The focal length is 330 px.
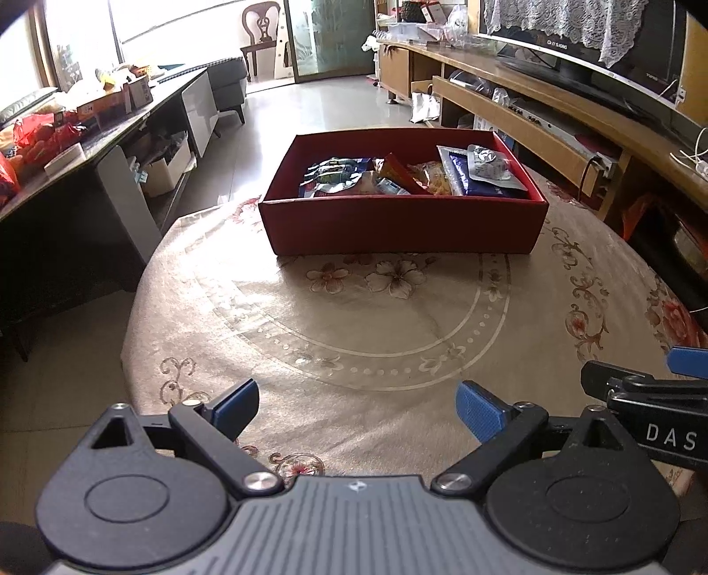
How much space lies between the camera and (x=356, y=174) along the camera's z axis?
305 millimetres

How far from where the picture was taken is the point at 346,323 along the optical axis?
27.4cm

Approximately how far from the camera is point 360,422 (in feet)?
0.727

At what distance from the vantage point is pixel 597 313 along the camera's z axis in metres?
0.260

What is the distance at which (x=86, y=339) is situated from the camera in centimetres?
51.3

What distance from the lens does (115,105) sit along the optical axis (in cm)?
58.4

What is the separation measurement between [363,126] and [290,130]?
0.331 m

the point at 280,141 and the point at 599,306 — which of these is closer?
the point at 599,306

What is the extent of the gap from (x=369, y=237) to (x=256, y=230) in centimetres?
14.1

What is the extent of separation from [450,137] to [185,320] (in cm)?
38.0

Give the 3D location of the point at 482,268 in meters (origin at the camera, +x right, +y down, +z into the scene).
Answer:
(0.122, -0.038, 0.304)

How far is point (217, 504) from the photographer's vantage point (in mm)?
50

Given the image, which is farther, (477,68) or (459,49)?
(459,49)

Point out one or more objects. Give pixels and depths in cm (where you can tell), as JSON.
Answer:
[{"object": "red box", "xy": [398, 225], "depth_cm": 29.4}, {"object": "chair", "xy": [261, 31], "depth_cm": 237.6}, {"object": "red packet", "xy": [398, 173], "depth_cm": 30.4}, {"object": "dark side table", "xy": [89, 146]}, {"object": "beige floral cloth", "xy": [354, 319], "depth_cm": 27.7}]

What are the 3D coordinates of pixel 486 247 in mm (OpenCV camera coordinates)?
(128, -60, 307)

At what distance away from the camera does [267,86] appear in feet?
7.080

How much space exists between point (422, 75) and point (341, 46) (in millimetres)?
1544

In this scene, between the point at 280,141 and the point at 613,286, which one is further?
the point at 280,141
